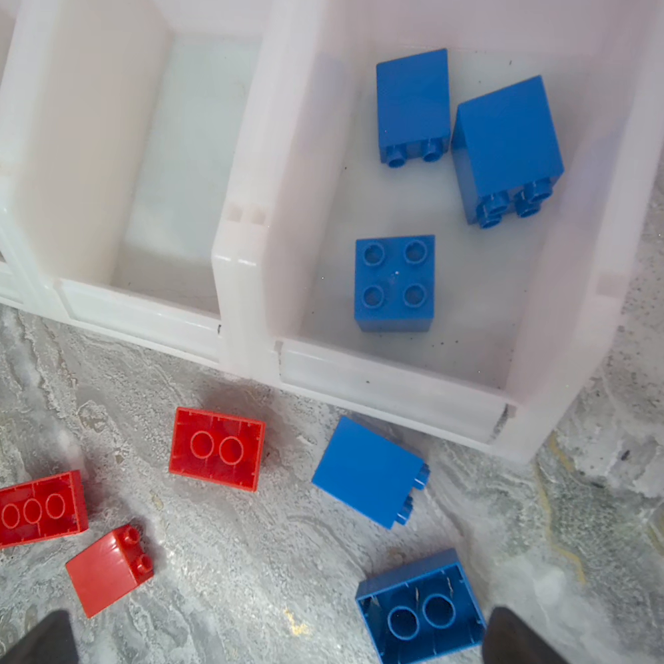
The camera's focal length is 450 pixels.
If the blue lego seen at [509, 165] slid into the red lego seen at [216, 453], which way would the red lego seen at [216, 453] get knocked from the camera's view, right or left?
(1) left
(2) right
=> (1)
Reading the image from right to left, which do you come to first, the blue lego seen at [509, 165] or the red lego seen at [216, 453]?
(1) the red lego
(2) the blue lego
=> (2)
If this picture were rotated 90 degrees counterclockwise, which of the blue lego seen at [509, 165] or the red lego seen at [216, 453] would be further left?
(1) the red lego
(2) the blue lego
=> (2)
